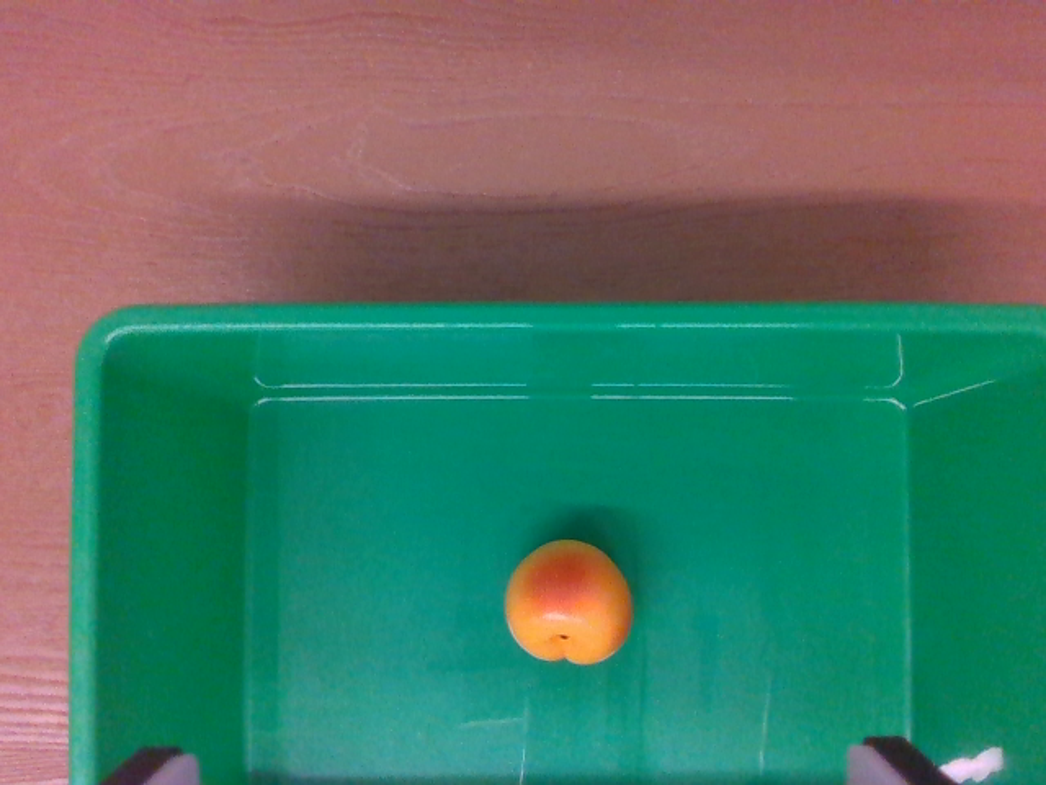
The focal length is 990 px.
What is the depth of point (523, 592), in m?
0.47
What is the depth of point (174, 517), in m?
0.46
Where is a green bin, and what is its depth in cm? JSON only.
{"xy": [164, 540], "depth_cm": 44.9}
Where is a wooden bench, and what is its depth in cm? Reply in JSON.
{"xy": [491, 148], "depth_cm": 53.0}
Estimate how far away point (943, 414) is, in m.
0.49
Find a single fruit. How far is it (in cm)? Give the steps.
Location: (569, 602)
Opposite edges: (505, 602), (631, 602)
Span in pixels = 631 − 505 = 126 px
Real span ≈ 6.0 cm
Depth = focal length × real span ÷ span in pixels = 990 × 6.0 ÷ 126 = 47.1 cm
